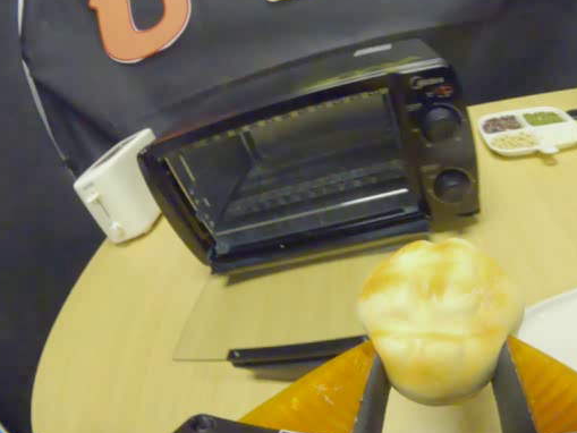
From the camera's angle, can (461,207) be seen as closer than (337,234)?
Yes

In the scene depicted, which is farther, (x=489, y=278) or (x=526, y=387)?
(x=489, y=278)

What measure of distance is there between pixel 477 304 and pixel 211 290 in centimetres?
38.3

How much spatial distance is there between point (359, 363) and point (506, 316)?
0.201 feet

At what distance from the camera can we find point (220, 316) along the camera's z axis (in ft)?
1.34

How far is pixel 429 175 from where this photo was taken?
0.35 metres

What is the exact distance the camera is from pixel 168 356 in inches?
15.00

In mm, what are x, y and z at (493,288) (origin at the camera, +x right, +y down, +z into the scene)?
(78, 34, 124)

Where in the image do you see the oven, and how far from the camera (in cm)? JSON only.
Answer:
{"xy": [312, 160], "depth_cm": 54.5}

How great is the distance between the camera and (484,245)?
0.34 m

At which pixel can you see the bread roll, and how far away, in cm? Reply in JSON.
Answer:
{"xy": [440, 316], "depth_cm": 12.1}

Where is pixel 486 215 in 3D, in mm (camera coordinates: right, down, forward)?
(222, 0, 366)

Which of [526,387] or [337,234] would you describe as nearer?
[526,387]

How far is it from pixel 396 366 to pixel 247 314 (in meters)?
0.30

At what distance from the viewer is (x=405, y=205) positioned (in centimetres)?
39.2

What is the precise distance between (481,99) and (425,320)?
795 millimetres

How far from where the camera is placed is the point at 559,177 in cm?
35.9

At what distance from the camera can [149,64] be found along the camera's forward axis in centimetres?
81.2

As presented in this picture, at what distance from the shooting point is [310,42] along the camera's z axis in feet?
2.47
